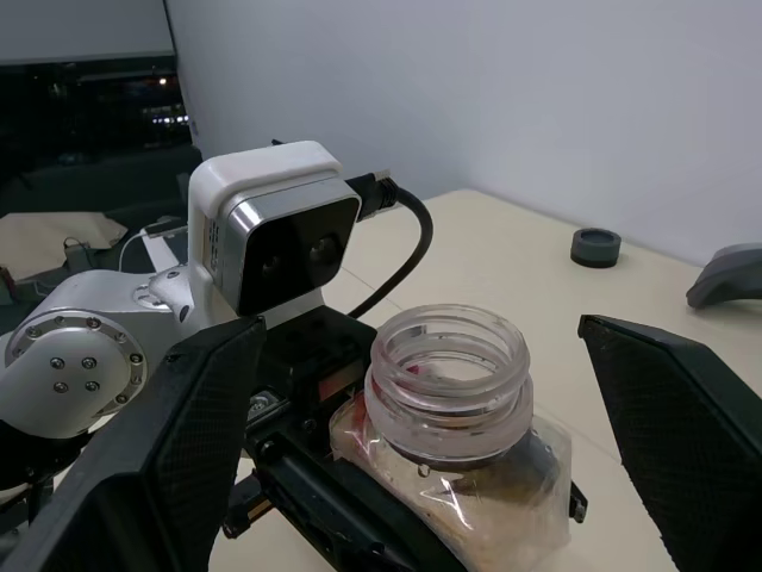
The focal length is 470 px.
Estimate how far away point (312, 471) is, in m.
0.138
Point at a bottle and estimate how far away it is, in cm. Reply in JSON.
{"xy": [443, 428], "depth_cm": 11.4}
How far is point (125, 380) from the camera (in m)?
0.214
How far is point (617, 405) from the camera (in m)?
0.090
